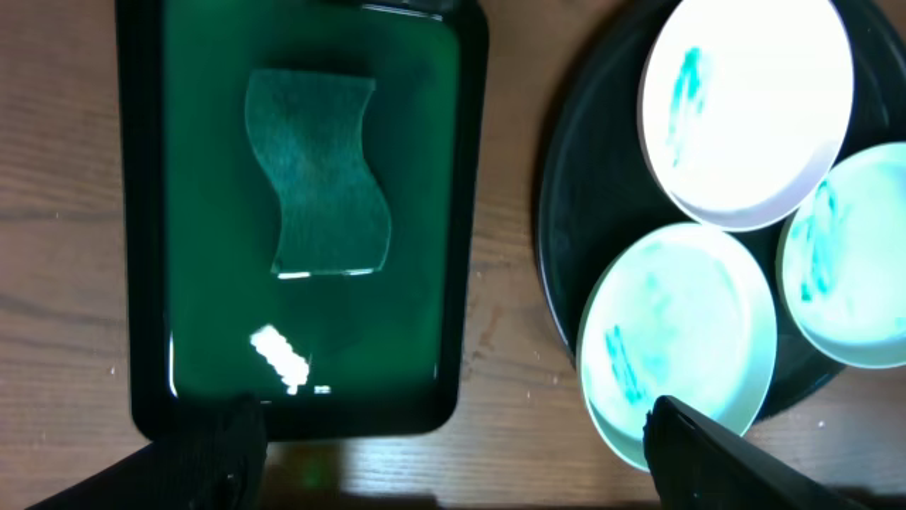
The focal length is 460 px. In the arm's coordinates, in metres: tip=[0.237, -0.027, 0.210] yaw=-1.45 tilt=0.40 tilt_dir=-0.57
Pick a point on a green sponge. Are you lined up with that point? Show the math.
Green sponge: pixel (314, 191)
Going straight down, the gripper lands at: (373, 264)
Gap right in the picture ≈ -0.032 m
Gap up in the picture ≈ 0.043 m
Picture right, in the arm's axes = (cos(yaw), sin(yaw)) = (cos(-1.45), sin(-1.45)) = (0.121, -0.993)
Picture up, in the arm's axes = (-sin(yaw), cos(yaw)) = (0.993, 0.121)
Move = gap right × picture right + gap up × picture up = -0.032 × (0.121, -0.993) + 0.043 × (0.993, 0.121) = (0.039, 0.037) m
Target = tip + move = (0.237, -0.027) + (0.039, 0.037) = (0.276, 0.010) m
Length of the move = √(0.039² + 0.037²) = 0.054 m
Lined up (within 0.02 m)? 0.054 ≥ 0.02, so no
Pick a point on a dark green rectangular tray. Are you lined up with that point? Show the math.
Dark green rectangular tray: pixel (142, 213)
Going straight down, the gripper lands at: (373, 264)
Gap right in the picture ≈ -0.124 m
Gap up in the picture ≈ 0.031 m
Picture right, in the arm's axes = (cos(yaw), sin(yaw)) = (cos(-1.45), sin(-1.45)) = (0.121, -0.993)
Picture up, in the arm's axes = (-sin(yaw), cos(yaw)) = (0.993, 0.121)
Move = gap right × picture right + gap up × picture up = -0.124 × (0.121, -0.993) + 0.031 × (0.993, 0.121) = (0.016, 0.127) m
Target = tip + move = (0.237, -0.027) + (0.016, 0.127) = (0.253, 0.100) m
Length of the move = √(0.016² + 0.127²) = 0.128 m
Lined up (within 0.02 m)? 0.128 ≥ 0.02, so no
